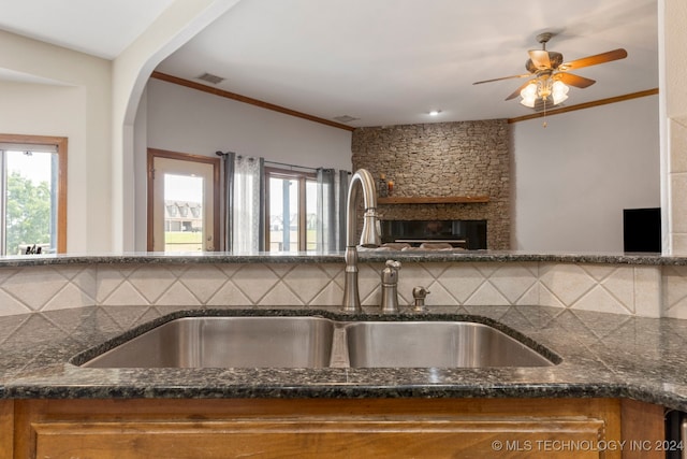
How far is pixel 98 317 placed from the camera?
3.93ft

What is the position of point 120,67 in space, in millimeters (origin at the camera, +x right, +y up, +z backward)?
(-2073, 1508, -3748)

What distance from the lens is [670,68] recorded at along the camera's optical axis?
117 cm

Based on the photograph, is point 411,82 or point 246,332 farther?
point 411,82

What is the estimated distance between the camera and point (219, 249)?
4949 mm

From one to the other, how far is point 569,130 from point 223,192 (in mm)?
4796

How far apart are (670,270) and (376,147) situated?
5723mm

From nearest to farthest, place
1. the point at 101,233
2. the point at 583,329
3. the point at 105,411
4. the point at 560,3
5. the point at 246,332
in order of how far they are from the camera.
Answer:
the point at 105,411 → the point at 583,329 → the point at 246,332 → the point at 560,3 → the point at 101,233

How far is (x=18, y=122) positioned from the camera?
3.73 metres

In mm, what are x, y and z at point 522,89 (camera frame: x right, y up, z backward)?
(1577, 1232, -3555)

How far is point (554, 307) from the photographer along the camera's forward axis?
4.29 feet

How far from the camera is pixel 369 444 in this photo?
2.27 feet

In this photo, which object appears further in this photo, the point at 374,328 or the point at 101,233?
the point at 101,233

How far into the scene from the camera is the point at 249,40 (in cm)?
354

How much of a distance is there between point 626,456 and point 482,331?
20.5 inches

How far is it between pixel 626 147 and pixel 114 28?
587 centimetres

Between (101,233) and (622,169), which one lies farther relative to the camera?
(622,169)

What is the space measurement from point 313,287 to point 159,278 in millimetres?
528

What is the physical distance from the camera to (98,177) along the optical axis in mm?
3832

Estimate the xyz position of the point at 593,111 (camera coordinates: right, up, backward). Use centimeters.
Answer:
(338, 160, -545)

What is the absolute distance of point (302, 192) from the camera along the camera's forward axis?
5.97 metres

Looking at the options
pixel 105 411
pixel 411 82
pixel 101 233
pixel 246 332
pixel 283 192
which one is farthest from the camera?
pixel 283 192

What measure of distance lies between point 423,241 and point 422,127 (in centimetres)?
184
